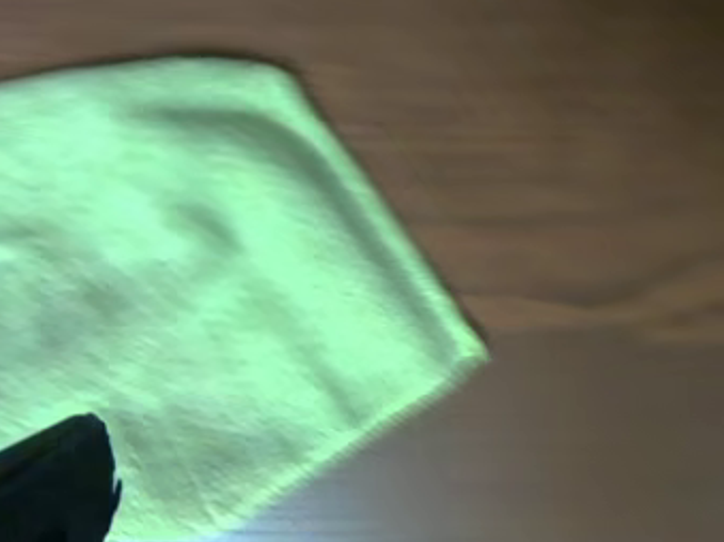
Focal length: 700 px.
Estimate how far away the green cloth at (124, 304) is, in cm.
28.2
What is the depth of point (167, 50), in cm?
28.1
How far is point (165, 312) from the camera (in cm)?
28.0
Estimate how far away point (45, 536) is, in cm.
8.2
